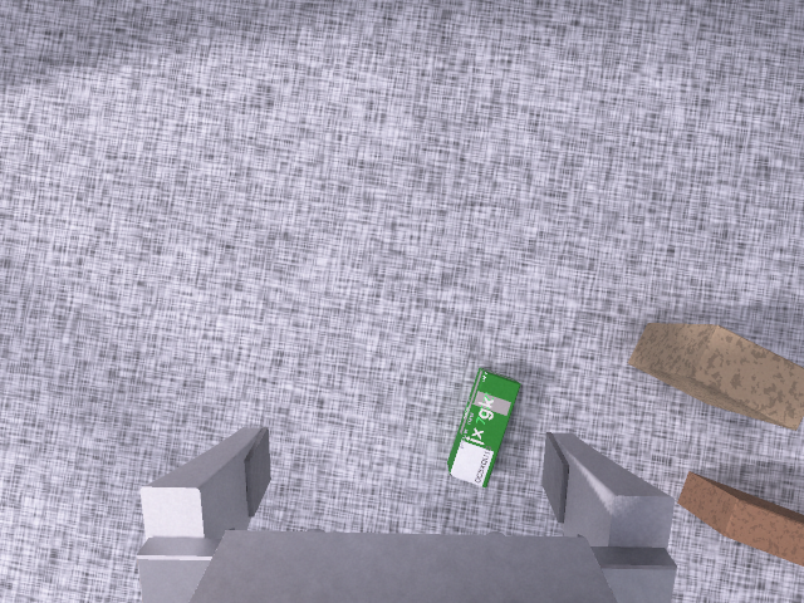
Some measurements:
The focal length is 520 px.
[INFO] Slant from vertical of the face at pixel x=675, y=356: 0°
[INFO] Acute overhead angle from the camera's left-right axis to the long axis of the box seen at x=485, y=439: 71°
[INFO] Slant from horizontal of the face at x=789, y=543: 0°
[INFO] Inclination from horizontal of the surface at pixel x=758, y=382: 0°
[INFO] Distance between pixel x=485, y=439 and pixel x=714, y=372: 4.7 inches
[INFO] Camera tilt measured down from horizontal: 88°
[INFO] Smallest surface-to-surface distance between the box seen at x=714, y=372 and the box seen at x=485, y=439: 2.8 inches
